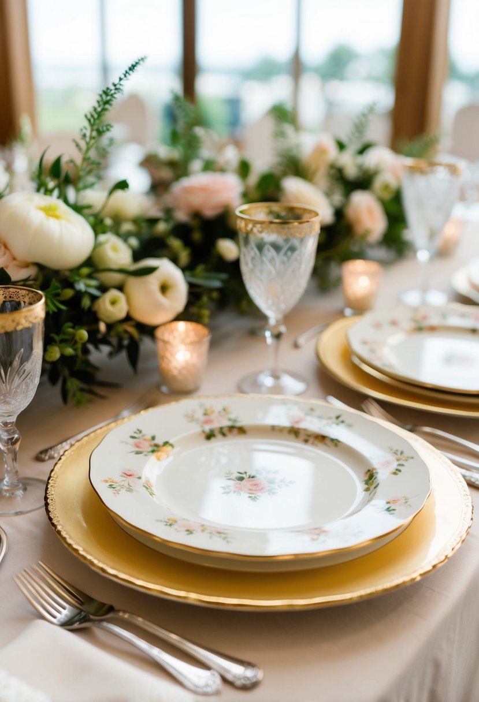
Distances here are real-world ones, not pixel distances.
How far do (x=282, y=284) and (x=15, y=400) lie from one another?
1.39ft

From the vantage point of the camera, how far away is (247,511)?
24.8 inches

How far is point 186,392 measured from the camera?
0.94 m

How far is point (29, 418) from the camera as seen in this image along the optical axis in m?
0.87

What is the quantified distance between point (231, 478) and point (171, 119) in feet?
16.7

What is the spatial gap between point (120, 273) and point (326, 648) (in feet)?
1.94

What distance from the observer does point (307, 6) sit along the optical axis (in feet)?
14.5

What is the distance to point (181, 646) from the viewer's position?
0.49 metres

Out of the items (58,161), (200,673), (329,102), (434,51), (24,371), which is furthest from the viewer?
(329,102)

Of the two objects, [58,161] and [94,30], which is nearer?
[58,161]

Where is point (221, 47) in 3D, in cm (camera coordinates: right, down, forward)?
(-13, -223, 500)

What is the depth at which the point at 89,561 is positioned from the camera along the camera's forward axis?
54 centimetres

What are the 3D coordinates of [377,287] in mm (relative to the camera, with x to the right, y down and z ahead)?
(257, -118, 1267)

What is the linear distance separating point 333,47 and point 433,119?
89cm

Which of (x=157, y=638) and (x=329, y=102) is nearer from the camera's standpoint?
(x=157, y=638)

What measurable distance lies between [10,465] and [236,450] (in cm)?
23

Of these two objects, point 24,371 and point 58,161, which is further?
point 58,161

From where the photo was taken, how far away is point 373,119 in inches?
150

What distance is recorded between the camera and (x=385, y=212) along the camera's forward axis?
161 centimetres

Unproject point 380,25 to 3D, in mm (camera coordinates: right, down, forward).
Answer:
(872, -2015, 4215)

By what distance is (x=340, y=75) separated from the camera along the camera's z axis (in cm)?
457

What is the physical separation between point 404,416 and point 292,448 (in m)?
0.21

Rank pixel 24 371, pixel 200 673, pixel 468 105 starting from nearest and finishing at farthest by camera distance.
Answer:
1. pixel 200 673
2. pixel 24 371
3. pixel 468 105
